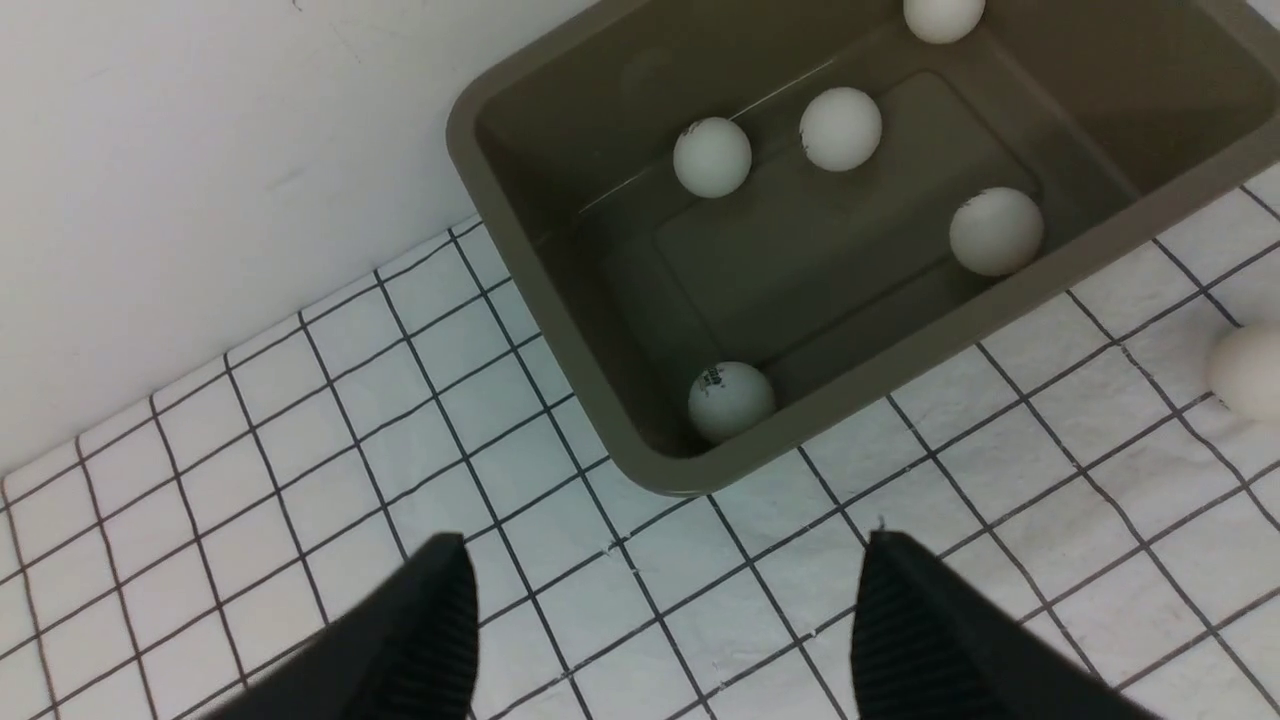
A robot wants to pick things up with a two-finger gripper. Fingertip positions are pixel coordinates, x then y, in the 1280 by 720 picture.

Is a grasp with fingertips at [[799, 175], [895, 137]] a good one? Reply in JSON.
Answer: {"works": true}

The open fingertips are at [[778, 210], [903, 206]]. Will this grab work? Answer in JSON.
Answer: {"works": false, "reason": "misses"}

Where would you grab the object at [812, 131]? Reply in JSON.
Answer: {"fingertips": [[780, 146], [902, 140]]}

